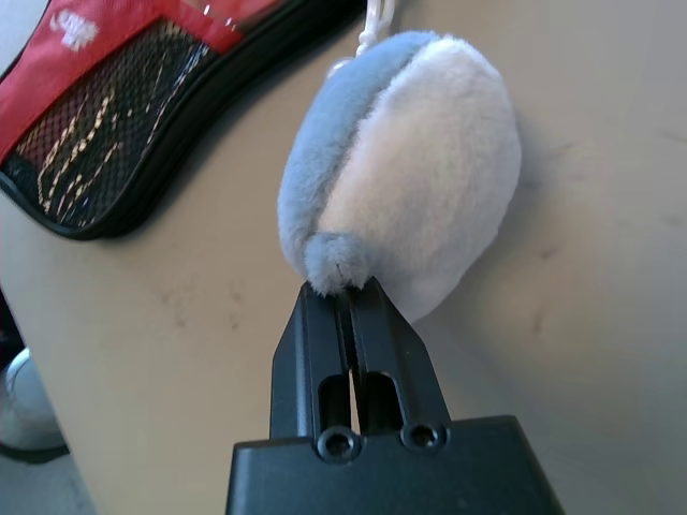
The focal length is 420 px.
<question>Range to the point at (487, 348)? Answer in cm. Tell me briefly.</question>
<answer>The depth is 16.6 centimeters.</answer>
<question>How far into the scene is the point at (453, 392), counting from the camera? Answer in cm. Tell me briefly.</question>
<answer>I'd say 16.7 centimeters.</answer>
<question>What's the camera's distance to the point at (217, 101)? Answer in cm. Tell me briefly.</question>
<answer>The depth is 22.6 centimeters.</answer>
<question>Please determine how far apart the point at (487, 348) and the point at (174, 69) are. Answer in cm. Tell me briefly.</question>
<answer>Looks like 20.5 centimeters.</answer>
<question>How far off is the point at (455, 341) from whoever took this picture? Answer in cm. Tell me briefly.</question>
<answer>Close to 16.9 centimeters.</answer>
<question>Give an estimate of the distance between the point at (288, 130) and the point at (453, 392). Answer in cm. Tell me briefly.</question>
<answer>It comes to 15.0 centimeters.</answer>
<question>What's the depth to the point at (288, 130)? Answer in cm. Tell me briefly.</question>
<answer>The camera is 22.1 centimeters from the point at (288, 130).</answer>
